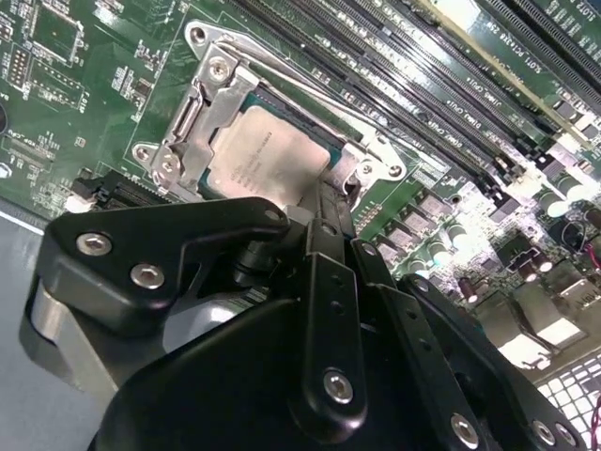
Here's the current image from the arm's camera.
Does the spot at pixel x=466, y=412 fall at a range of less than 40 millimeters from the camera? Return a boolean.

false

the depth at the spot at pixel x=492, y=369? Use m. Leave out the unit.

0.092

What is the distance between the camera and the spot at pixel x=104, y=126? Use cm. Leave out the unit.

15.7

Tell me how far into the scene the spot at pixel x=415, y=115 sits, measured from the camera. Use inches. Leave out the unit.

5.8

